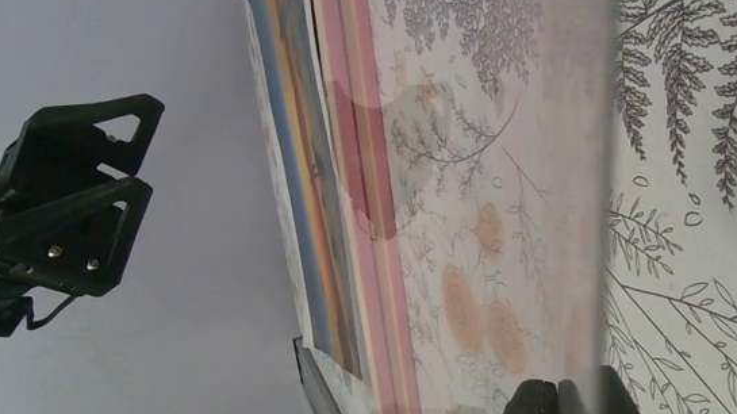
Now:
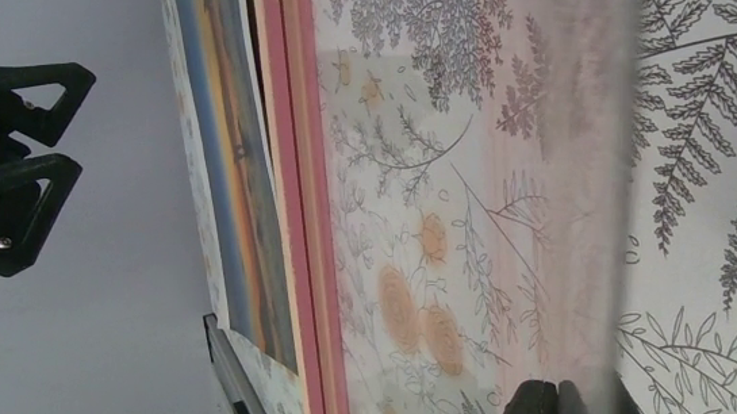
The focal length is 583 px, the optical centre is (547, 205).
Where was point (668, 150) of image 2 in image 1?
[726, 89]
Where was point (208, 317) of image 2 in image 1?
[297, 340]
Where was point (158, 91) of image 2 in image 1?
[247, 126]
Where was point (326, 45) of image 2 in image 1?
[383, 50]
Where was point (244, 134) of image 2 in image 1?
[317, 153]
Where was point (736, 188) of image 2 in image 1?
out of view
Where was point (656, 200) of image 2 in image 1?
[716, 149]
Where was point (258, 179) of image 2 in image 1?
[331, 195]
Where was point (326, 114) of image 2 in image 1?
[387, 120]
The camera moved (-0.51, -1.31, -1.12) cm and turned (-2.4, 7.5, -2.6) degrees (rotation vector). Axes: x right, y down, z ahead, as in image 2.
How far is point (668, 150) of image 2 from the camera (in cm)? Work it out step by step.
Same point in image 1: (726, 89)
Lens distortion: small
With the camera's turn undone = (726, 89) rotated by (2.4, -7.5, 2.6) degrees = (652, 74)
Parallax in y = 74 − 150 = -76 px
Pixels from centre = 74 − 205 = -131 px
Depth = (focal length × move down − pixels from centre × move ahead) ÷ parallax = (583 × (-1.31) − (-131) × (-1.12)) ÷ (-76) = (-763.73 − 146.72) ÷ (-76) = -910.45 ÷ (-76) = 12.0 cm
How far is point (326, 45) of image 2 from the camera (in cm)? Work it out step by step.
Same point in image 1: (383, 50)
Lens distortion: small
With the camera's turn undone = (383, 50) rotated by (2.4, -7.5, 2.6) degrees = (303, 6)
Parallax in y = 6 − 45 = -39 px
Pixels from centre = 6 − 205 = -199 px
Depth = (focal length × move down − pixels from centre × move ahead) ÷ parallax = (583 × (-1.31) − (-199) × (-1.12)) ÷ (-39) = (-763.73 − 222.88) ÷ (-39) = -986.61 ÷ (-39) = 25.3 cm
